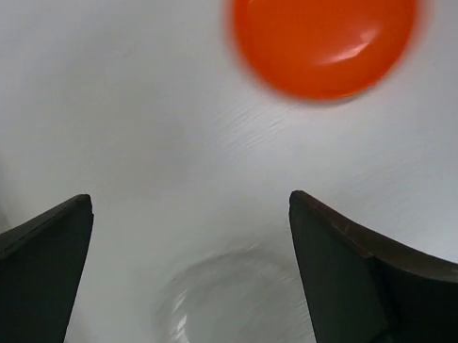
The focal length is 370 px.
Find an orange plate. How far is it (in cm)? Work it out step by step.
Pixel: (326, 4)
Edge pixels: (232, 11), (417, 11)
Apparent span = 417 − 232 = 185 px
Physical span ≈ 14.7 cm
Distance = focal length × physical span / apparent span = 370 × 14.7 / 185 = 29.4 cm
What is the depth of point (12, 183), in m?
0.383
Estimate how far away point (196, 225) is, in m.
0.330
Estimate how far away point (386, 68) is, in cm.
29.1
